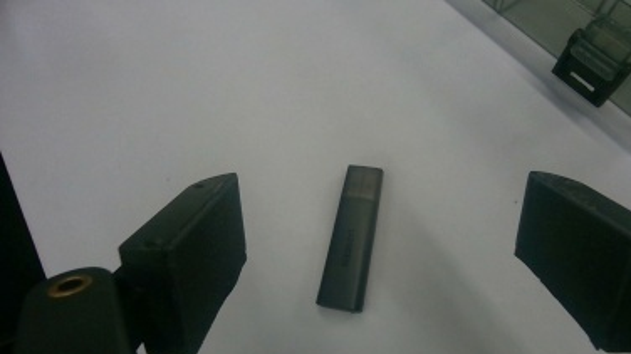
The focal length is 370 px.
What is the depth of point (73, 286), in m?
0.067
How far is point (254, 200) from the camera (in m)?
0.167
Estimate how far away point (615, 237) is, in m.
0.070
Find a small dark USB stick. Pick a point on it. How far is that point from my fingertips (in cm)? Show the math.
Where the fingertips would meet: at (384, 222), depth ≈ 11.2 cm
Small dark USB stick: at (351, 237), depth ≈ 14.7 cm
Forward = object depth - fingertip depth = 14.7 - 11.2 = 3.5 cm
Right of the fingertips ≈ -1.0 cm
Down from the fingertips ≈ 0.8 cm
Distance = √(forward² + right² + down²) = √(3.5² + (-1.0)² + 0.8²) = 3.7 cm
